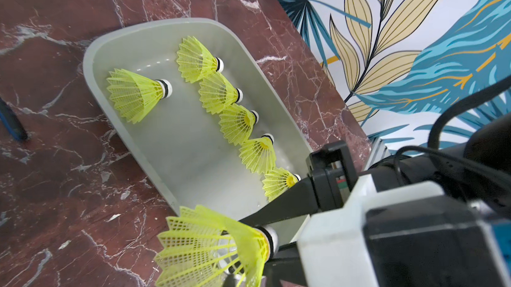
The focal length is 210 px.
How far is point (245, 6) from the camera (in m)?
0.52
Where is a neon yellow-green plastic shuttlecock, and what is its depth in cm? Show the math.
Pixel: (198, 63)
Endpoints: (183, 77), (207, 49)
Apparent size = √((207 - 183)² + (77 - 49)²) = 37 px
Actual size ≈ 6.1 cm
Distance from the camera = focal length × actual size / apparent size = 210 × 6.1 / 37 = 34.6 cm
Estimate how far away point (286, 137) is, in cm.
40.4
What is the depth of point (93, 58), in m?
0.23
